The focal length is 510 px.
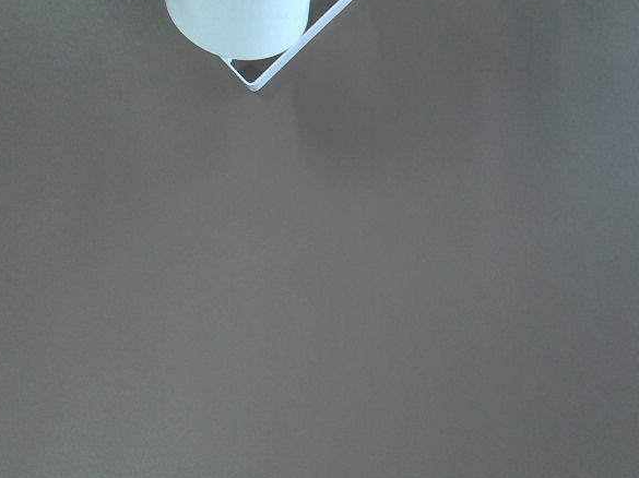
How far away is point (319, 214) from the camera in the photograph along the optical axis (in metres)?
0.351

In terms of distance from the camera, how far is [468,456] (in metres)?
0.345

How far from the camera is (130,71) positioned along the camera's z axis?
36.0cm

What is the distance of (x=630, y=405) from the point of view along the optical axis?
13.31 inches

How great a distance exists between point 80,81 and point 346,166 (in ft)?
0.655

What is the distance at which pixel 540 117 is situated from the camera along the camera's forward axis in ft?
1.122

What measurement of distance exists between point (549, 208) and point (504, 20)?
130 mm

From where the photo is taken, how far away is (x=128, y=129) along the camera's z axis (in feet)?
1.181

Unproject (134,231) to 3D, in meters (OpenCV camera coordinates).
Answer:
(-0.131, -0.005, 0.360)

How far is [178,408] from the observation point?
0.358 metres

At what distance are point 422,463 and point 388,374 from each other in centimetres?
6.5

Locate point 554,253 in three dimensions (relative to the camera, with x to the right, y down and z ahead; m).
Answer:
(0.157, 0.010, 0.342)

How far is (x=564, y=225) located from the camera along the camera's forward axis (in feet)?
1.119

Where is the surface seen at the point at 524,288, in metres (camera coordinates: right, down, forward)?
(0.138, 0.034, 0.343)

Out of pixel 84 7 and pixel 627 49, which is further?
pixel 84 7

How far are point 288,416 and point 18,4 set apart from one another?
353mm

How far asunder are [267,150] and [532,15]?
19.9cm

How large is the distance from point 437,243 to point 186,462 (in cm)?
23.4

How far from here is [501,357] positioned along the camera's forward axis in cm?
34.4

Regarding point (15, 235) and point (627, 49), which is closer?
point (627, 49)
